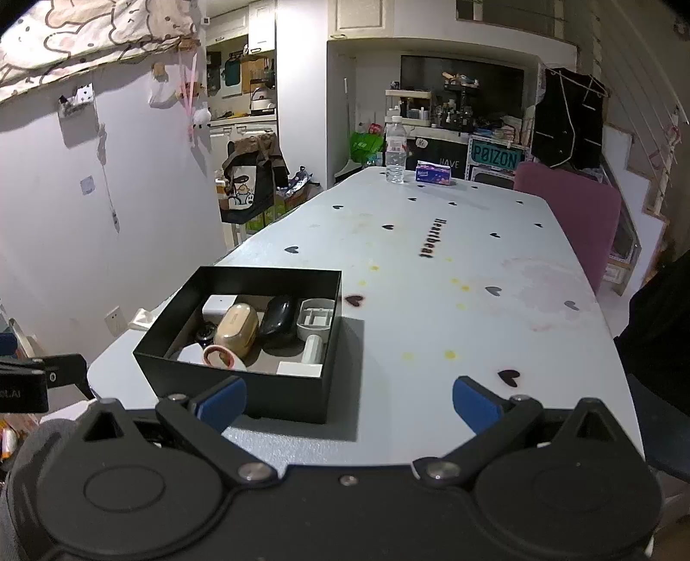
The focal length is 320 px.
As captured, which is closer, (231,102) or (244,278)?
(244,278)

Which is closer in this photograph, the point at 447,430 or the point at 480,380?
the point at 447,430

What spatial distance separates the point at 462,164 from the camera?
76.16 inches

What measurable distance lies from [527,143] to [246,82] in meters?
2.558

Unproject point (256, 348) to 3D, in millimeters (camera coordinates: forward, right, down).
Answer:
(374, -116, 59)

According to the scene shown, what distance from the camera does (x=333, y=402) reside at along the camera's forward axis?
31.8cm

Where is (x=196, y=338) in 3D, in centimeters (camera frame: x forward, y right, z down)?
(36.7, -19.6, 4.9)

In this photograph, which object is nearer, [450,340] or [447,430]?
[447,430]

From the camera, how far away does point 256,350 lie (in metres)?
0.372

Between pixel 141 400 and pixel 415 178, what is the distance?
1.024 metres

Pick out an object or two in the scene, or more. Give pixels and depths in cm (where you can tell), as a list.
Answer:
- box (287, 395): 27.0 cm
- pink chair (573, 215): 152.9 cm
- tissue pack (433, 172): 100.2 cm
- water bottle (395, 149)

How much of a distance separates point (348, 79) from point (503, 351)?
2.505 meters

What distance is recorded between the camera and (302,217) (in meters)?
0.737

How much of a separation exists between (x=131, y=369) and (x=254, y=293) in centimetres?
19.9

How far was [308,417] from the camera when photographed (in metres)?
0.289

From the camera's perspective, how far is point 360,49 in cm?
196.6

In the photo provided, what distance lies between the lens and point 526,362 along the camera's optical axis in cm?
36.3

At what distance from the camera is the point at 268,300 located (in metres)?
0.425
